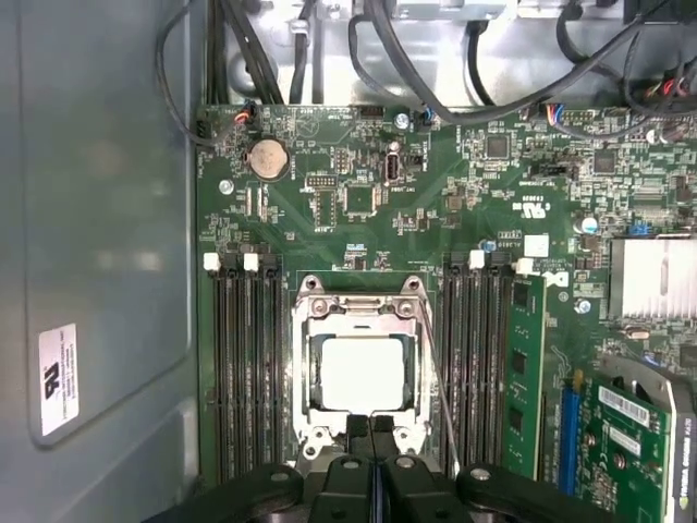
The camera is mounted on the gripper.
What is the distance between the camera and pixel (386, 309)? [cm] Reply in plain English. Seen from the camera, pixel (386, 309) lies at a depth of 23.3 centimeters.
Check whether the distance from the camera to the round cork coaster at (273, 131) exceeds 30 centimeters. This image doesn't seem to have a round cork coaster in it.
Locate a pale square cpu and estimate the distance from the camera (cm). (362, 372), 23.0 centimeters
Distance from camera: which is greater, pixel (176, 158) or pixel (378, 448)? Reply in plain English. Ranking pixel (176, 158) and pixel (378, 448) by depth, the farther comes out as pixel (176, 158).
